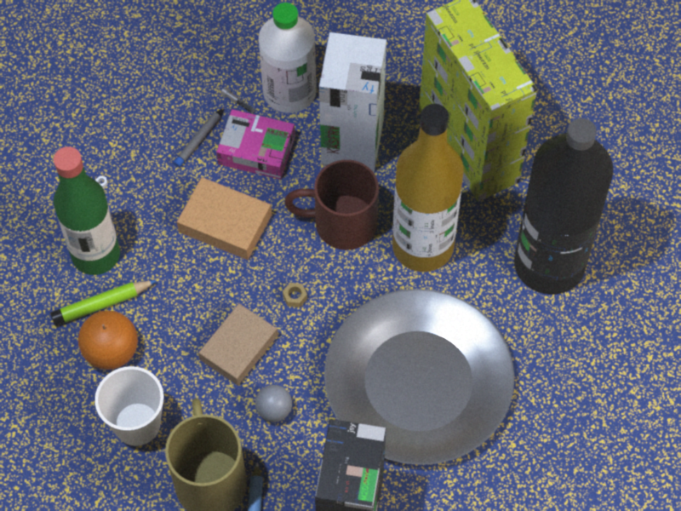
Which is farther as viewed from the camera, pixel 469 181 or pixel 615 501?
pixel 469 181

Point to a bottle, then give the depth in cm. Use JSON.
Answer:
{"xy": [563, 209], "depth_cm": 182.1}

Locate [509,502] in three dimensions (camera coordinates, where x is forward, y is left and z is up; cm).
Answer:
(189.3, -19.2, -28.1)

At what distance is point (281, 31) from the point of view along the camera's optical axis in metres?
2.001

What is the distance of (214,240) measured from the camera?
202.4cm

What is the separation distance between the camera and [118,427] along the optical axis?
1.849m

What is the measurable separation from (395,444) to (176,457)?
251 millimetres

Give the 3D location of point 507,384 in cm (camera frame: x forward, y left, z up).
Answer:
(193.6, -19.5, -15.0)

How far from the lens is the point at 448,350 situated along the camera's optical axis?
197.3 cm

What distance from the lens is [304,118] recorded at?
2123mm

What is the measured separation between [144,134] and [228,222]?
7.25 inches

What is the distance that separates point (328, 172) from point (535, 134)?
291mm

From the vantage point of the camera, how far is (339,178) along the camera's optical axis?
2026 mm

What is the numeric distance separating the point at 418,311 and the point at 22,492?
50.7cm

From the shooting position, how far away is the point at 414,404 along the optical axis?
1.943 m

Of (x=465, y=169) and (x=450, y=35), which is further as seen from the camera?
(x=465, y=169)

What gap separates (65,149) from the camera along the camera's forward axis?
6.024 ft

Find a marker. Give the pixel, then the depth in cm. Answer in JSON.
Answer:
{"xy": [197, 138], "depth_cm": 209.8}
